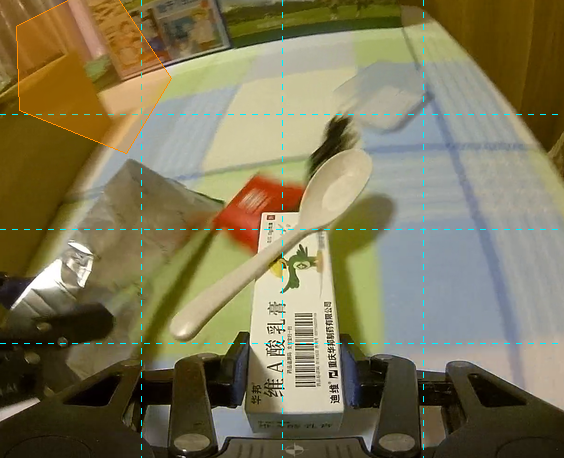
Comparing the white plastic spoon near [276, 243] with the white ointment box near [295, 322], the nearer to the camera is the white ointment box.
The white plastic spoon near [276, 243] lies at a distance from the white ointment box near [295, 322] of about 38 millimeters.
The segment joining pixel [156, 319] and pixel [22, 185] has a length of 232 millimeters.
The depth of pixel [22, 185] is 292 millimeters.
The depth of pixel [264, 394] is 111 millimeters.
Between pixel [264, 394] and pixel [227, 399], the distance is 25 millimeters.
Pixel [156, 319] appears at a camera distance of 220 millimeters.
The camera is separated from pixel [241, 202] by 245 millimeters.
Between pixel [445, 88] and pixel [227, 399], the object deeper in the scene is pixel [445, 88].
